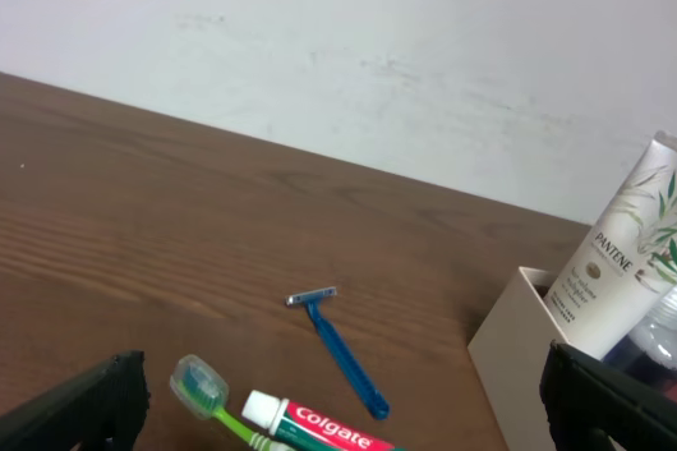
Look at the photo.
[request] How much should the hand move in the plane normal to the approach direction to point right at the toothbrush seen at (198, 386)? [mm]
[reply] To center the toothbrush seen at (198, 386) on the tool axis, the gripper moves 82 millimetres left and 125 millimetres down.
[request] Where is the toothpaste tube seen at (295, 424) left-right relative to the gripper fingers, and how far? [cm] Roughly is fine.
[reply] The TCP must translate sideways to align with the toothpaste tube seen at (295, 424), by 2 centimetres left.
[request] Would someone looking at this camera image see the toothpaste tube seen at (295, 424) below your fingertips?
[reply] Yes.
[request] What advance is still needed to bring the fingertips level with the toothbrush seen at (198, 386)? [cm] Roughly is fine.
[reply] Ignoring sideways offset, the toothbrush seen at (198, 386) is ahead of the fingertips along the gripper's pointing direction by 11 centimetres.
